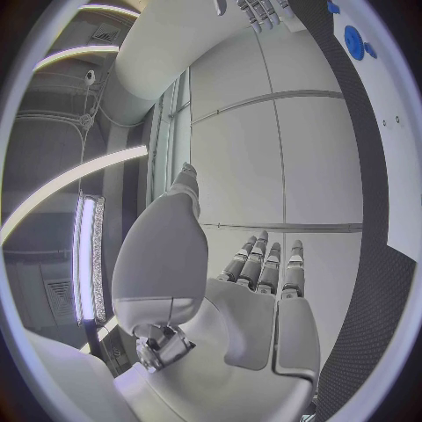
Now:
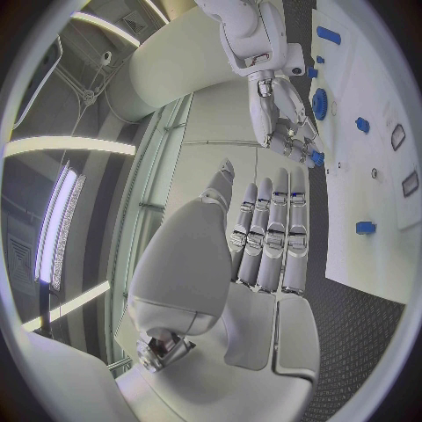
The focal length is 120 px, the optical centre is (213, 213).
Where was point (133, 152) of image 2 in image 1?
[145, 152]
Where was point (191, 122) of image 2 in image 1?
[195, 98]
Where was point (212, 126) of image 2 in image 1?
[218, 93]
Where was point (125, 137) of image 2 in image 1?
[133, 141]
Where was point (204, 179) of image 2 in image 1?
[224, 151]
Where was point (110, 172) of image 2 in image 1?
[128, 180]
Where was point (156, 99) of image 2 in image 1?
[152, 91]
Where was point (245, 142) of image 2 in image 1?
[259, 99]
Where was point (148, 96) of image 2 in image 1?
[143, 92]
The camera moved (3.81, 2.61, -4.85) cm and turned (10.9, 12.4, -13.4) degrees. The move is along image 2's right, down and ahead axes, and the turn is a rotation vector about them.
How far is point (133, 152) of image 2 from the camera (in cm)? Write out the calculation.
Same point in image 1: (145, 152)
Lens distortion: too large to triangulate
Estimated depth ≈ 123.6 cm
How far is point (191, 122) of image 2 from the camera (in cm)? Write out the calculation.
Same point in image 1: (195, 98)
Lens distortion: too large to triangulate
Estimated depth ≈ 140.7 cm
